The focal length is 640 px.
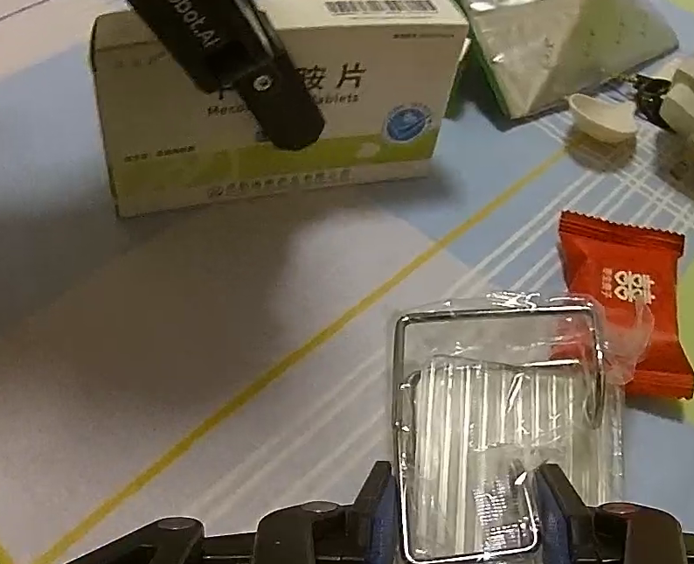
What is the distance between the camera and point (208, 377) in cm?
18.8

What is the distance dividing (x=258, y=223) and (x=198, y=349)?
0.181 ft

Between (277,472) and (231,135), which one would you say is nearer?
(277,472)

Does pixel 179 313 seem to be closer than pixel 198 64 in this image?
No

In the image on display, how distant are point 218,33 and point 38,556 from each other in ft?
0.438

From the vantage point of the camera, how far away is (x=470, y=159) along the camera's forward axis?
0.873 ft

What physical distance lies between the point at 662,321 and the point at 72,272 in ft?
0.640

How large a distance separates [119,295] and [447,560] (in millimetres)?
135

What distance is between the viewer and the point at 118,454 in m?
0.170

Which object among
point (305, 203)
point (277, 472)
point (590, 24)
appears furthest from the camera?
point (590, 24)

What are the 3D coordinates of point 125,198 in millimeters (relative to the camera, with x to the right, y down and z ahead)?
(-77, -29, 217)

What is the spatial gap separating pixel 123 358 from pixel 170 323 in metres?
0.019

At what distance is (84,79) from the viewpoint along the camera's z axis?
0.932ft

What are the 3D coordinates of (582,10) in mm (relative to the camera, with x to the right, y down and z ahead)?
(111, -136, 289)

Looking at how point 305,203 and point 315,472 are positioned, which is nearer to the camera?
point 315,472

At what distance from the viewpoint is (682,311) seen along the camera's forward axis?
0.723 feet

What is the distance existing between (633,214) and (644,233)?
0.042 m

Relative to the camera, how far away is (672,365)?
18.3 cm

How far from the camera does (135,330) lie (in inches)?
7.73

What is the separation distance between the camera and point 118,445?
171 millimetres

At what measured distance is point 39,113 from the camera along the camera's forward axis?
0.871ft

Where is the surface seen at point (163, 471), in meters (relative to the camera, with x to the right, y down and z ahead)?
(-0.051, 0.050, 0.167)

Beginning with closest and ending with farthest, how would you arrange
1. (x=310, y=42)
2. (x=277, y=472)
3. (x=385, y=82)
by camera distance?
(x=277, y=472)
(x=310, y=42)
(x=385, y=82)
